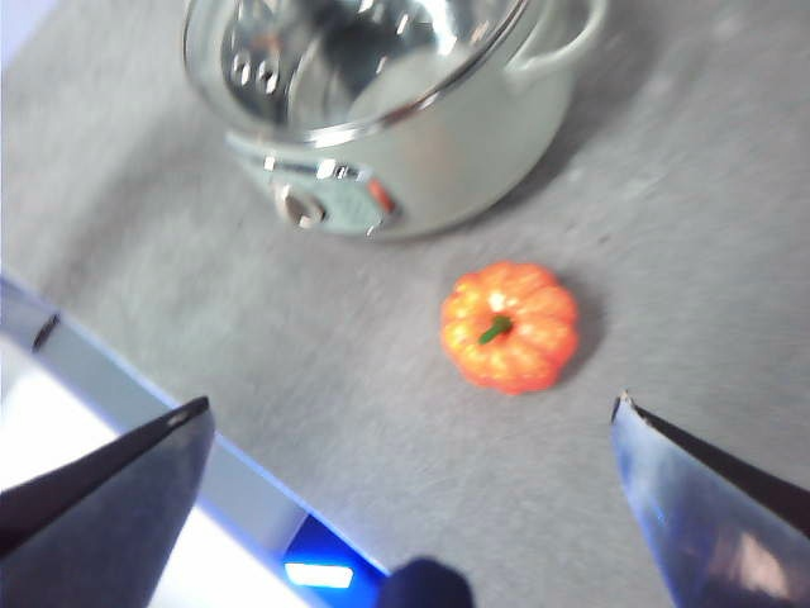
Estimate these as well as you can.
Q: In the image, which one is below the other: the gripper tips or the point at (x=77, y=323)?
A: the gripper tips
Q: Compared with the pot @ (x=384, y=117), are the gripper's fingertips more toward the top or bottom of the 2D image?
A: bottom
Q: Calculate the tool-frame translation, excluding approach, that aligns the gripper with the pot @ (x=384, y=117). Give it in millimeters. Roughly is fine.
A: left 16 millimeters / up 55 millimeters
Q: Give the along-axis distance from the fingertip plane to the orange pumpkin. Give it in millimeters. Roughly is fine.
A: around 191 millimeters
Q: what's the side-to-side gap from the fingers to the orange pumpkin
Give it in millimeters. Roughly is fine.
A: right 55 millimeters
